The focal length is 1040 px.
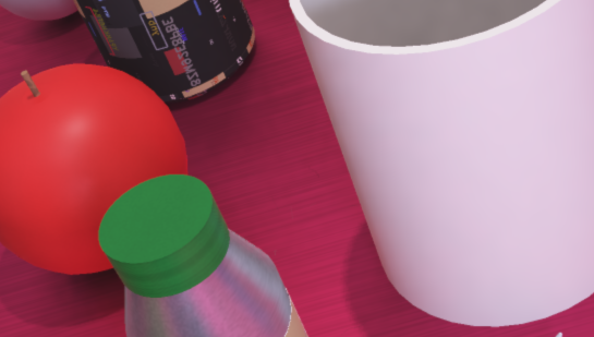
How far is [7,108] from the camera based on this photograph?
379 mm

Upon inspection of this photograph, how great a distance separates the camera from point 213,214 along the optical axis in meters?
0.25

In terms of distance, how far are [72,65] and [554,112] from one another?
0.19 metres

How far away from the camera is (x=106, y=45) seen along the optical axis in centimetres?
46.2

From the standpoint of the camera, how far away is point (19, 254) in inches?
15.16

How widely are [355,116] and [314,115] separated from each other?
0.15 metres

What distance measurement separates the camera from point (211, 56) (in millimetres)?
464

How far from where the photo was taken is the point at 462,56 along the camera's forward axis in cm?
26.4

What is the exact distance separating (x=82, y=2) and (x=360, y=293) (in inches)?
7.21

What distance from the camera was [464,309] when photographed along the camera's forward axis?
0.34 m

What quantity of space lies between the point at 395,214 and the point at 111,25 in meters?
0.19

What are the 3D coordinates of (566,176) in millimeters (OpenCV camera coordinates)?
(78, 2, 298)

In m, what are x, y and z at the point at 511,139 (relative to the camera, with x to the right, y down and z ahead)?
(0.059, -0.008, 0.283)

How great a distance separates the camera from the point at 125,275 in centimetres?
25.3

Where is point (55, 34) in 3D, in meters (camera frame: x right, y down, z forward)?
(-0.129, -0.072, 0.560)

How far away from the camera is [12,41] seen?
1.861ft
